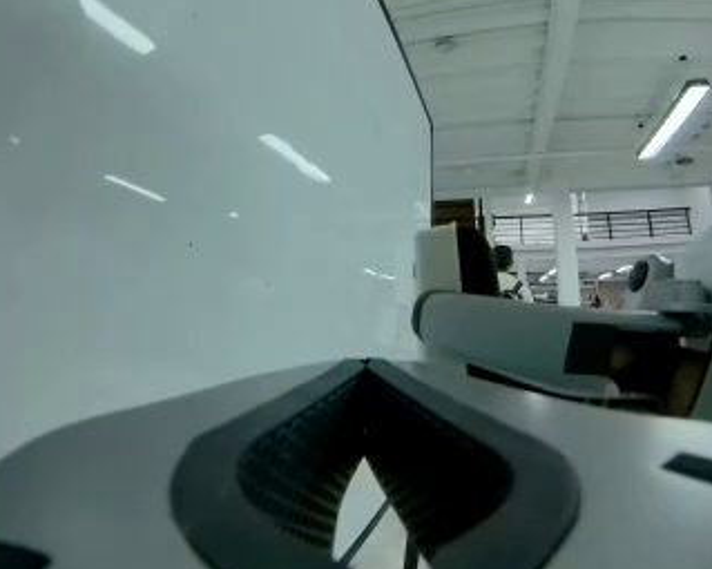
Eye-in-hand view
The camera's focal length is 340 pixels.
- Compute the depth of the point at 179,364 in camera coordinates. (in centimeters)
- 19.1 cm from the camera.
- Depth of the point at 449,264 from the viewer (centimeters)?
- Approximately 14.6 cm.
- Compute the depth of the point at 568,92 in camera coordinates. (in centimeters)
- About 197.5 cm from the camera.
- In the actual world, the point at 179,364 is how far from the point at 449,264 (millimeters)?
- Looks like 162 mm.
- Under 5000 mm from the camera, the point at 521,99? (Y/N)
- Y.
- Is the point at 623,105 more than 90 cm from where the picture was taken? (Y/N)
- Y.
